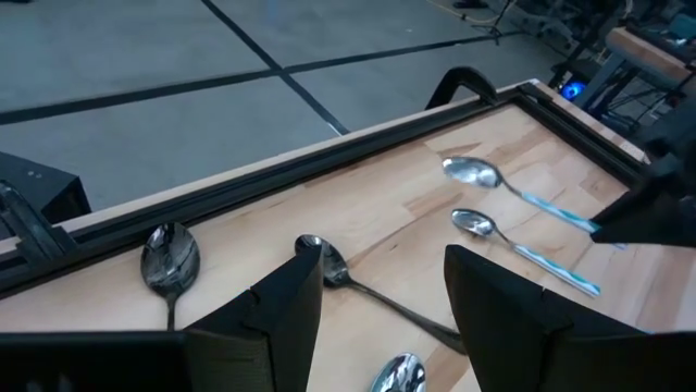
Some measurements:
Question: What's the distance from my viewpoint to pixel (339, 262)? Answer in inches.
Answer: 11.6 inches

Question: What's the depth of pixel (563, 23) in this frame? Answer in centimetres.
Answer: 403.6 centimetres

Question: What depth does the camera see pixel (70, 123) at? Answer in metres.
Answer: 1.355 metres

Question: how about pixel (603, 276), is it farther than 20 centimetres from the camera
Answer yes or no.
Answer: yes

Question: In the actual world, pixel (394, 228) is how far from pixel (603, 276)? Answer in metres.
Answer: 0.261 metres

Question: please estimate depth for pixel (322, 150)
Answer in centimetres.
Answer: 37.9 centimetres

